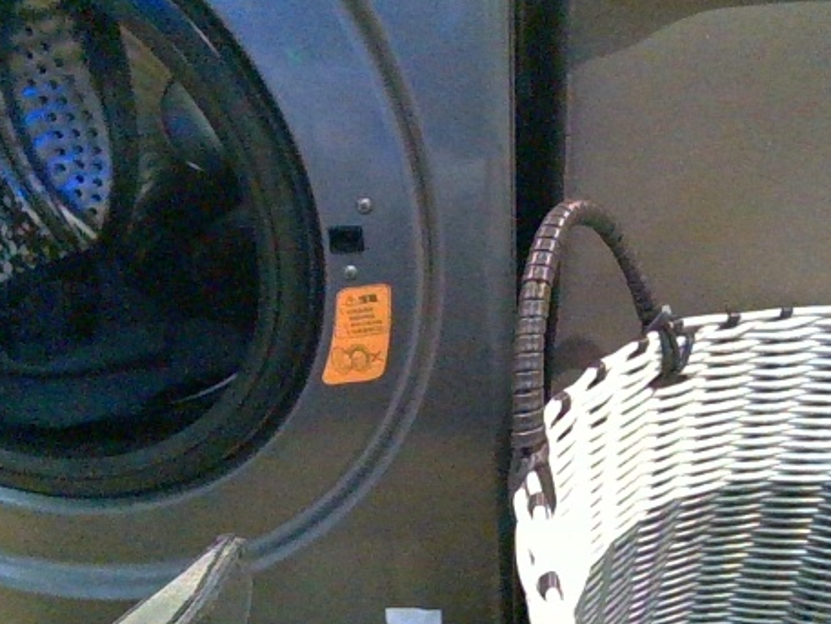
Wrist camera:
The distance from the fingertips to the white basket near [760, 432] is 37.9cm.
